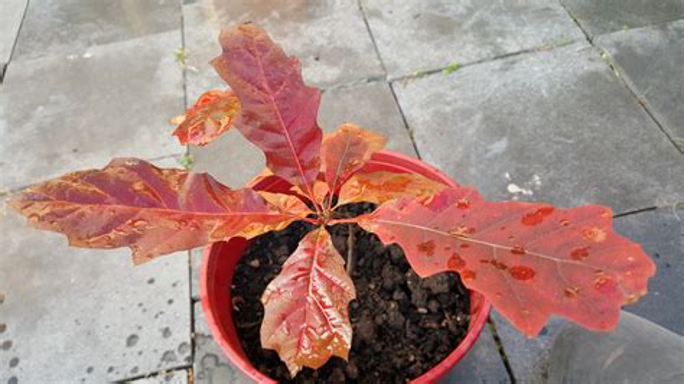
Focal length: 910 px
Seen from the camera, which is farther off, the red leaf at column 149, row 208 or the plant stem at column 349, row 250? the plant stem
please estimate depth for the concrete paving stone at column 332, row 113
Report lengths in centimeters. 114.2 centimeters
Could you estimate how far pixel column 619, row 93 is from the camera? Report lengths in centimeters. 111.3 centimeters
Tell which is farther away: pixel column 325, row 29 or pixel column 551, row 300. pixel column 325, row 29
How distant is the concrete paving stone at column 332, row 113 from the plant stem at column 349, row 250? Report lengths in centimeters. 42.4 centimeters
For this image, determine the depth of pixel column 295, row 163. Report lengths in centimeters. 65.9 centimeters
distance the red leaf at column 149, row 208 and pixel column 551, row 300
Report lengths in centimeters. 26.9 centimeters
